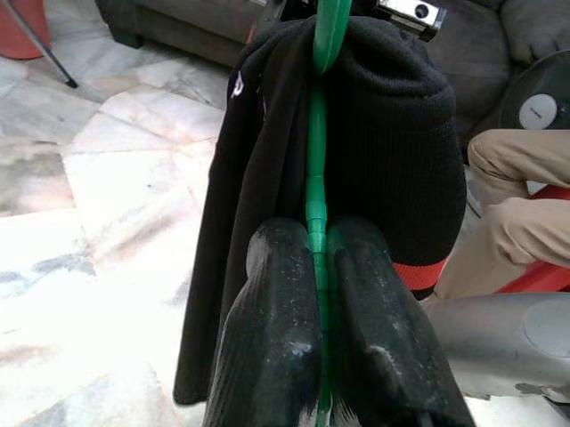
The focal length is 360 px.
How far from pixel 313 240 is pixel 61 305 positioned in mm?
948

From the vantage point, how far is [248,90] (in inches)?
4.79

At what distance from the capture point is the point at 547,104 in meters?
1.109

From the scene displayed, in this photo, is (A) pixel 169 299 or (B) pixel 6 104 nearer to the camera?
(A) pixel 169 299

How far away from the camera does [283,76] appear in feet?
0.305

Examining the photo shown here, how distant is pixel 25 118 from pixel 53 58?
0.246 meters

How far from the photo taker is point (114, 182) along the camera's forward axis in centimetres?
107.7

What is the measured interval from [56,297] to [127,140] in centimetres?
57.0

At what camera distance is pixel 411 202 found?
9.9 cm

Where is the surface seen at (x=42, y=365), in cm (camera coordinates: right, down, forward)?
(-52.7, 32.3, 75.9)

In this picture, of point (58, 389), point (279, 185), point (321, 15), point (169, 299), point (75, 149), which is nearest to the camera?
point (321, 15)

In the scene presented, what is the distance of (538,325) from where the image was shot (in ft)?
0.913

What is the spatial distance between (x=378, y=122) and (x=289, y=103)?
23 mm

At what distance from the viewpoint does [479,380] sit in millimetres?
303

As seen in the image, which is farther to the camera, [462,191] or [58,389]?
[58,389]

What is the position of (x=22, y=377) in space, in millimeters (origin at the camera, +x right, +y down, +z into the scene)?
(-552, 340, 738)

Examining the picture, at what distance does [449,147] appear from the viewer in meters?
0.089

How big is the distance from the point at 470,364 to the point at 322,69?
0.307 metres

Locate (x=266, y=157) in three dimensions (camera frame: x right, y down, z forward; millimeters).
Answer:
(-6, -15, 98)

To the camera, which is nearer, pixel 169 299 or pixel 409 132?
pixel 409 132

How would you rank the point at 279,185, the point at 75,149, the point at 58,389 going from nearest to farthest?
the point at 279,185 < the point at 58,389 < the point at 75,149

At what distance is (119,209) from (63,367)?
430mm

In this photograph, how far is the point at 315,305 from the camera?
6.2cm
